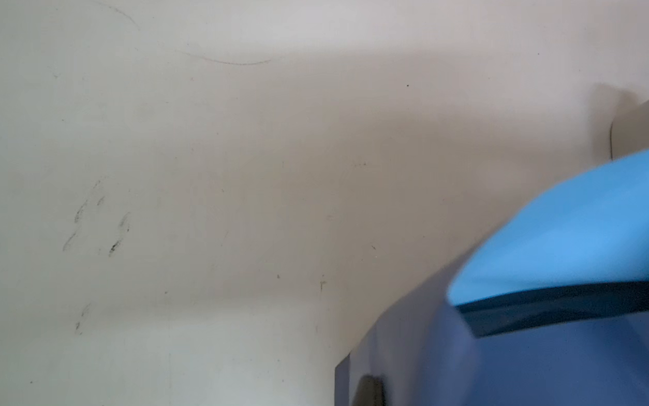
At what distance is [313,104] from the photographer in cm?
27.5

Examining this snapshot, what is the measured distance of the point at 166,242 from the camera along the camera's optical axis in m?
0.241

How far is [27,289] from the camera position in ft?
0.764

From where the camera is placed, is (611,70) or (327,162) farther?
(611,70)

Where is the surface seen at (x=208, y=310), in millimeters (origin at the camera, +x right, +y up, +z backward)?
(-67, -61, -228)

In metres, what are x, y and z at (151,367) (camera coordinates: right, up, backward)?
(-0.095, -0.087, -0.219)

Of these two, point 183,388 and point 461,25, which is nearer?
point 183,388

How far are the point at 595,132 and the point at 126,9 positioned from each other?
401mm

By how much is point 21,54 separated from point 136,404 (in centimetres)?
23.6

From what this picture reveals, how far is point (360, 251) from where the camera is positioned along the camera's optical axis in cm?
24.0

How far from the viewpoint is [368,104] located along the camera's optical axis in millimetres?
276

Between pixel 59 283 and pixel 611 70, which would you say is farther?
pixel 611 70

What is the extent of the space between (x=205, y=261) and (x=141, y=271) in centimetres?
3.6

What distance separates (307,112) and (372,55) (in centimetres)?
7.7

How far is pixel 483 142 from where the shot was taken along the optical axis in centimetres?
26.7

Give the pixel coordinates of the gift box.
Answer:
(590, 306)

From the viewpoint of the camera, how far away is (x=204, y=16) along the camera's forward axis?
0.298m

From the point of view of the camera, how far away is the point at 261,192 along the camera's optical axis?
0.826ft
